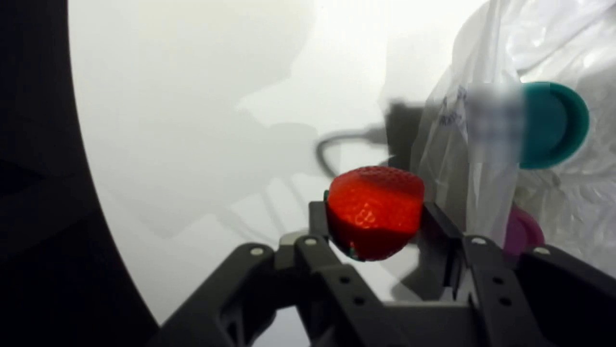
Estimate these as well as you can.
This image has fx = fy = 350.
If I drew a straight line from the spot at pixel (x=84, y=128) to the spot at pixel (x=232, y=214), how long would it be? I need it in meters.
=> 0.180 meters.
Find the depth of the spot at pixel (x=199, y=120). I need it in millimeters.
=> 337 millimeters.
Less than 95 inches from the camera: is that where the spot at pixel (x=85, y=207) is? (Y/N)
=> Y.
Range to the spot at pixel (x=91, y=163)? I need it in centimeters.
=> 38.6 centimeters.
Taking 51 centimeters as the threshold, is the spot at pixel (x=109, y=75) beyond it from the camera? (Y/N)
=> N.
